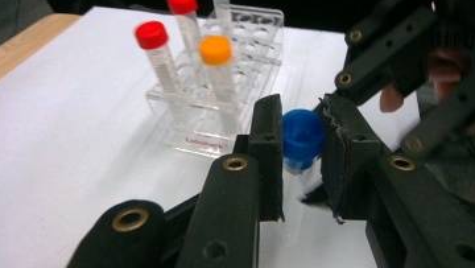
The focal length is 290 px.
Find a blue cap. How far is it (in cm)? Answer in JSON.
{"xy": [302, 126], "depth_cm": 9.1}
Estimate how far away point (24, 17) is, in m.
1.622
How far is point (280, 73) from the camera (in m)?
0.359
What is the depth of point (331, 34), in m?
0.415
